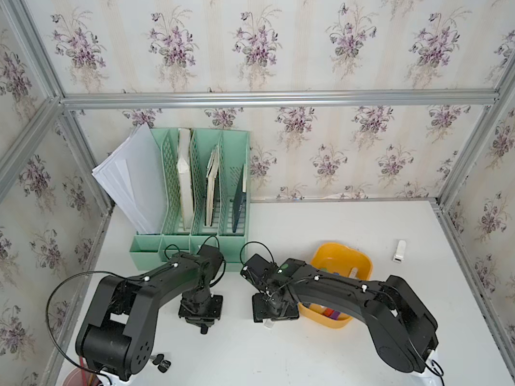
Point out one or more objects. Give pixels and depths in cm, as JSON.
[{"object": "white usb drive", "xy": [259, 333], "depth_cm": 92.4}, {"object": "white usb drive", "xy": [198, 366], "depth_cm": 87.1}, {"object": "black binder clips", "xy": [164, 366], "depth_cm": 85.8}, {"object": "white paper stack", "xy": [135, 176], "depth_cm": 96.5}]
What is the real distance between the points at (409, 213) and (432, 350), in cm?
74.7
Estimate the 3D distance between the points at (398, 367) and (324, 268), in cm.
49.3
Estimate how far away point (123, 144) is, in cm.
96.0
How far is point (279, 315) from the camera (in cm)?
84.2
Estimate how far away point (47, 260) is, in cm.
93.9
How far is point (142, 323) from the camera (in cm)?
50.2
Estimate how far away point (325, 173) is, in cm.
120.7
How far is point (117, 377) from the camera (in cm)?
52.5
